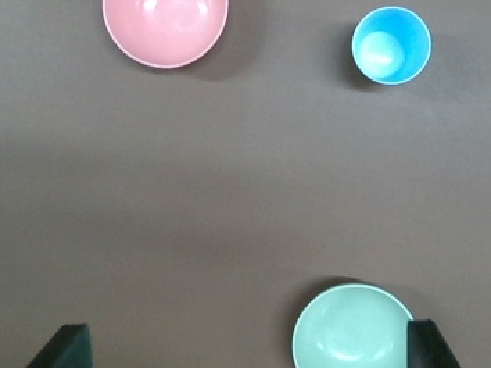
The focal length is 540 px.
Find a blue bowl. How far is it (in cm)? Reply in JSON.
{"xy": [391, 39], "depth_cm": 58.9}
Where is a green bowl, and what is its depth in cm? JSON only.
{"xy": [348, 338], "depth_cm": 61.7}
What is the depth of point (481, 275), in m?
0.61
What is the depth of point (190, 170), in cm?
61.4
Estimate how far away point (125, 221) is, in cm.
61.6
